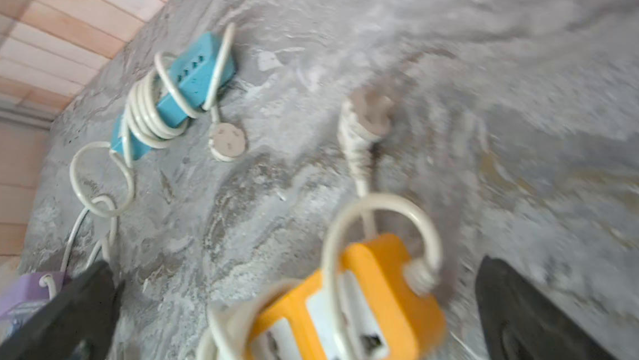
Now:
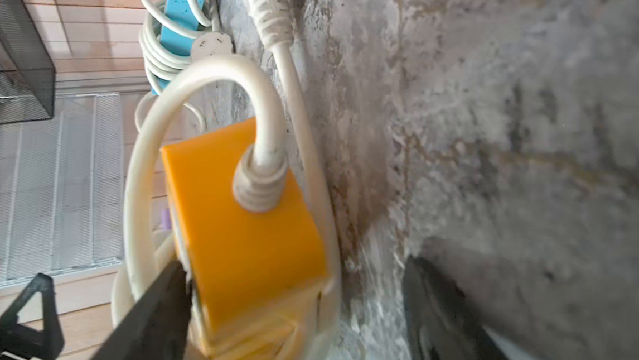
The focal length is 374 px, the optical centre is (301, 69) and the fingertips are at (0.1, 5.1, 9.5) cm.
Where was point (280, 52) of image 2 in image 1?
[364, 185]
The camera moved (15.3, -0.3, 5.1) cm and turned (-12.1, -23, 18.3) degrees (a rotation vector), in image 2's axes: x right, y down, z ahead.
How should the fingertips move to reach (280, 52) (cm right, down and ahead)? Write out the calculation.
Same point in image 1: (364, 185)
Lens distortion: small
Without the rotation = (364, 185) rotated by (12.1, 23, -18.3) degrees = (559, 61)
Shift in x = 559 − 280 = 279 px
Pixels from centre = 559 − 301 = 258 px
Depth = (focal length × move right − pixels from centre × move ahead) ÷ shift = (374 × 15.3 − 258 × 5.1) ÷ 279 = (5722.2 − 1315.8) ÷ 279 = 4406.4 ÷ 279 = 15.8 cm
Right of the camera = (x − centre x) × depth ÷ focal length = (280 − 301) × 15.8 ÷ 374 = -0.9 cm
Down from the camera = (y − centre y) × depth ÷ focal length = (52 − 69) × 15.8 ÷ 374 = -0.7 cm
From the fingertips = (right, down, depth) − fingertips = (-0.9, -0.7, 15.8) − (0.1, 5.1, 9.5) = (-1.0, -5.8, 6.3) cm
Between the fingers? no
